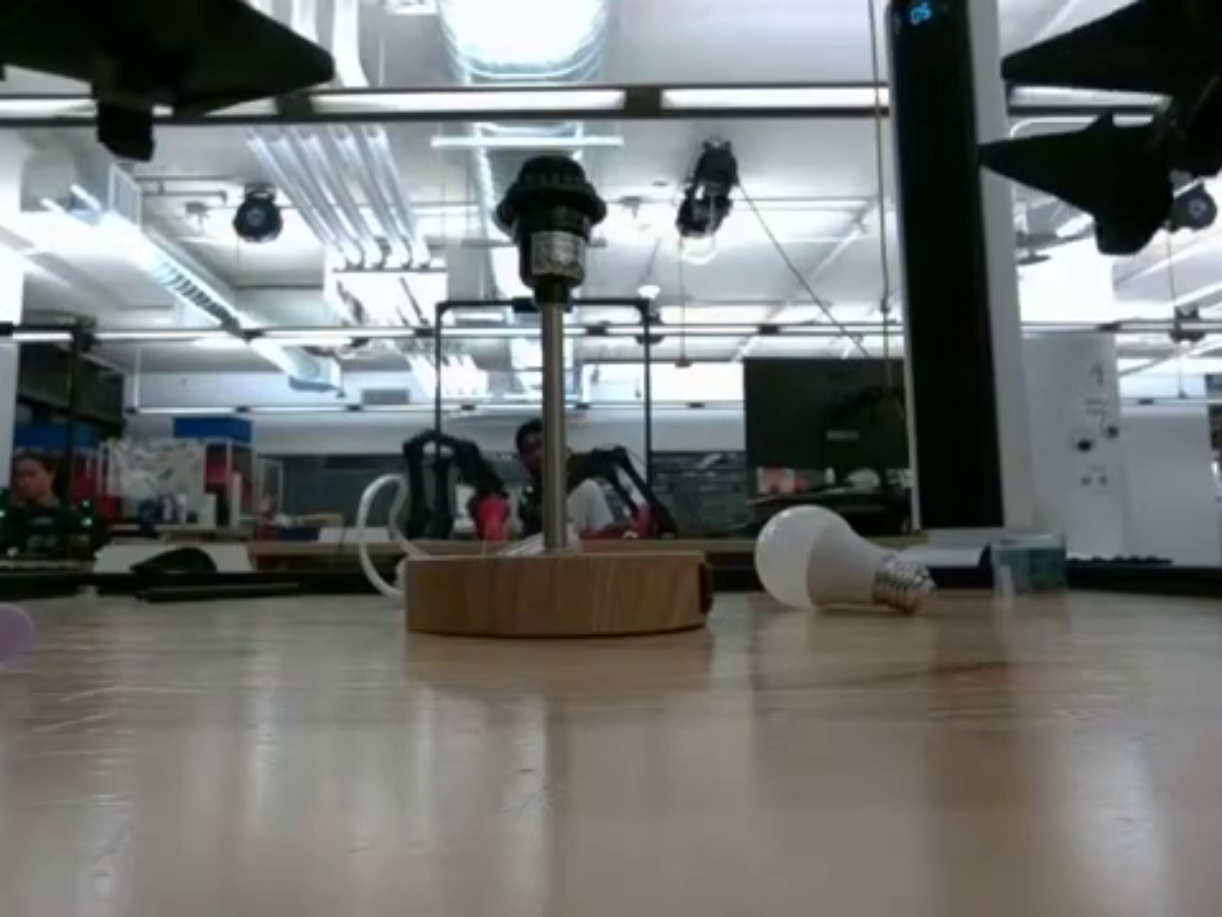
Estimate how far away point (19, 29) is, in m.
0.33
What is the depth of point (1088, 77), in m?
0.38
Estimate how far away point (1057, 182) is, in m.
0.44
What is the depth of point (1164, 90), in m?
0.36
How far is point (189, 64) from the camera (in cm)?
35.4
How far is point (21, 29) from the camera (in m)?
0.33
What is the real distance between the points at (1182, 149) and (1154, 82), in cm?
7.4
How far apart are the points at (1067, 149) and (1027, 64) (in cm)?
8.0
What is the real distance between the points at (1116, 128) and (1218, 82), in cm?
7.8
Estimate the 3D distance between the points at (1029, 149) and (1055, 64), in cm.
7.2
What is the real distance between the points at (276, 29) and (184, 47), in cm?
4.5
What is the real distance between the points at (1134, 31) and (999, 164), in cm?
8.4
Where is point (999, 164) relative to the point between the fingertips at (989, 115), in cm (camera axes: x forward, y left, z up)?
2.2, -1.7, -1.7
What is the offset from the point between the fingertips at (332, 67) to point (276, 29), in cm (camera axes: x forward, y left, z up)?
-2.6, 1.9, 0.5
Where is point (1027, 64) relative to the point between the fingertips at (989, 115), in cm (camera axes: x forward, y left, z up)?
-3.6, 0.2, 0.9
